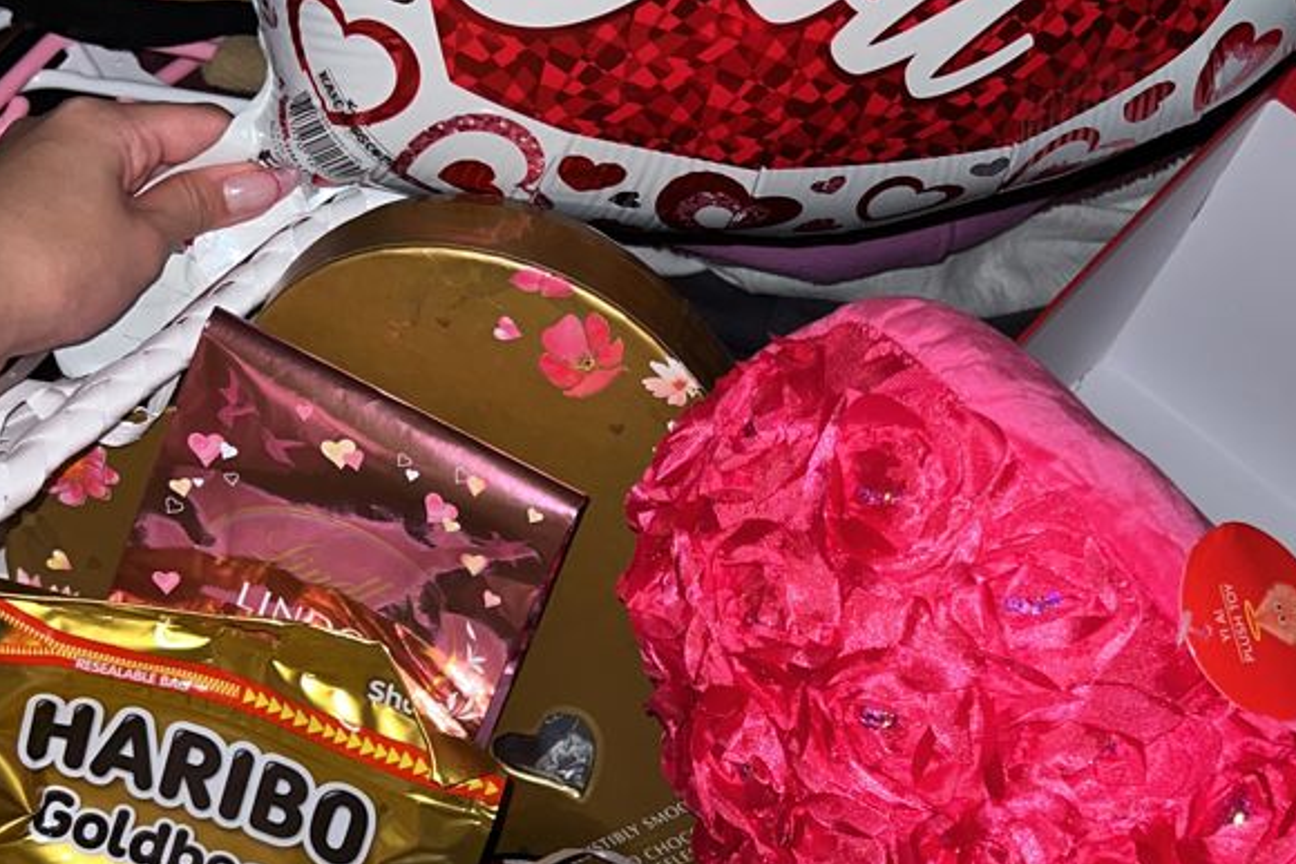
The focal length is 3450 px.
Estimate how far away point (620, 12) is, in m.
1.000
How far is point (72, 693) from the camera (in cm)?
106.6
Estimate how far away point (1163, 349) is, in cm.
114.9
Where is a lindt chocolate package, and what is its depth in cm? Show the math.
Pixel: (347, 521)
Opposite edges: (168, 429), (539, 612)
Span in pixels = sqrt((539 - 168)^2 + (612 - 429)^2) = 414 px
Real span ≈ 13.3 cm
Distance from the camera = focal length * real span / span in pixels = 3450 * 13.3 / 414 = 110.8 cm
